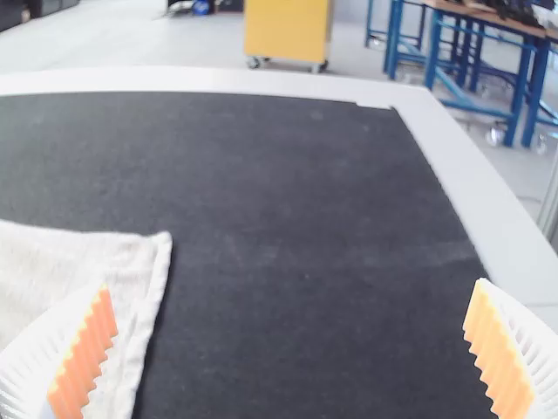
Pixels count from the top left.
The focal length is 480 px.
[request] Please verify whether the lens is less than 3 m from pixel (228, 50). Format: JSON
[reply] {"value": false}
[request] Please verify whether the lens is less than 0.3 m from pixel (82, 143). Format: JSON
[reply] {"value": false}
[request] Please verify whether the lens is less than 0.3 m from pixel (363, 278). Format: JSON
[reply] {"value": false}
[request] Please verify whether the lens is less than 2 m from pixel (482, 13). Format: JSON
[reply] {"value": false}
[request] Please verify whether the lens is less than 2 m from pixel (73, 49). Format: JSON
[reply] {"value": false}
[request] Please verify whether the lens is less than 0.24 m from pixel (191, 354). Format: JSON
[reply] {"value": false}
